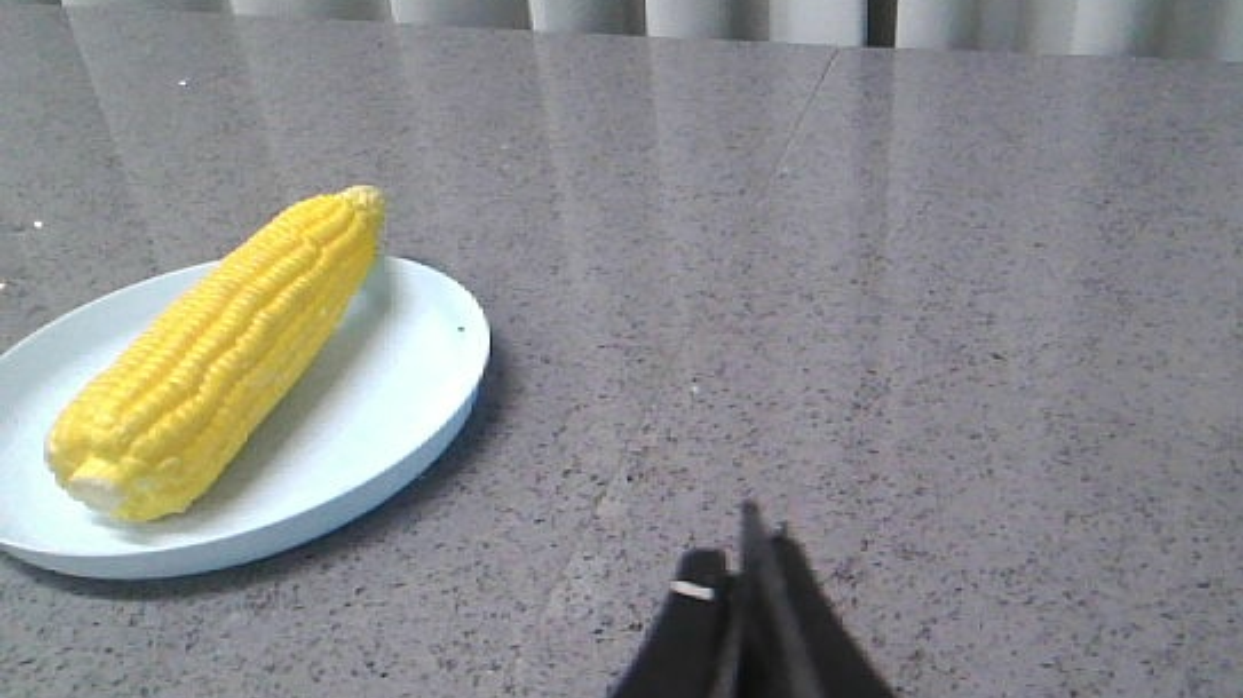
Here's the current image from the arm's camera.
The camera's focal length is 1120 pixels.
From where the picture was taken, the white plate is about 0.437 m away.
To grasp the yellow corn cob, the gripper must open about 0.048 m.
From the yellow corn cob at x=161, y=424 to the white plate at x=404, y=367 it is 0.101 m.
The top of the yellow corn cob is 0.052 m above the counter.
